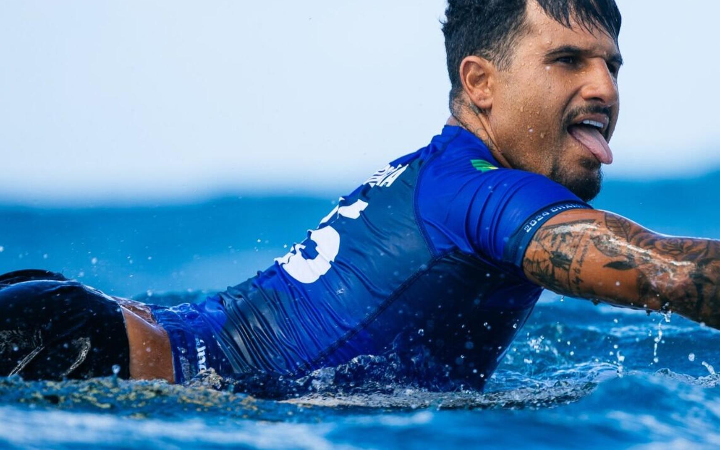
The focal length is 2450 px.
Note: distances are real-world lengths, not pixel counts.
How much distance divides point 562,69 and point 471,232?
1170 mm

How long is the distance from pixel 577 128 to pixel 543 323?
5.91 meters

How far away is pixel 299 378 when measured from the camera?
8.32 meters

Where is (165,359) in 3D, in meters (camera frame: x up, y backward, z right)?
(-0.45, -8.27, -0.65)

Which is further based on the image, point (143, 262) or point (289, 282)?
point (143, 262)

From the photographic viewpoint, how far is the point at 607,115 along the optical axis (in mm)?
8848

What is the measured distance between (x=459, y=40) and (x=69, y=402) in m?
2.51

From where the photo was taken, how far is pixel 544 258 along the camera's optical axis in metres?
7.25

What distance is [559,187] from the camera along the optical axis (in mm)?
7720

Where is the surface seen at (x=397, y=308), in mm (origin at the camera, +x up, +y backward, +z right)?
(-273, -8080, 125)

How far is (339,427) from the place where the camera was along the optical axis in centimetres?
714

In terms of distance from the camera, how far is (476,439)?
664 cm

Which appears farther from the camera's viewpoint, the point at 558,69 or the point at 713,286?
the point at 558,69

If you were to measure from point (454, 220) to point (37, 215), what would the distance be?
41.3 metres

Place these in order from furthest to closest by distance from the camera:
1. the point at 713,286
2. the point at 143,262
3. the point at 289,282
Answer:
1. the point at 143,262
2. the point at 289,282
3. the point at 713,286

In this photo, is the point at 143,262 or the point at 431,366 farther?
the point at 143,262

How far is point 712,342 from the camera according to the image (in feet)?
42.6

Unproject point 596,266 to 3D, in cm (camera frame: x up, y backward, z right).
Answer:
(-12, -717, 69)

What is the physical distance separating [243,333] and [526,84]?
4.37 feet

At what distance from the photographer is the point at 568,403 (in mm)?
7850

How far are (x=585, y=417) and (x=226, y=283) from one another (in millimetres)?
24597

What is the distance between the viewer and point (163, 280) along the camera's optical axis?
33.8m

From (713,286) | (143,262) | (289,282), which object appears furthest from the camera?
(143,262)
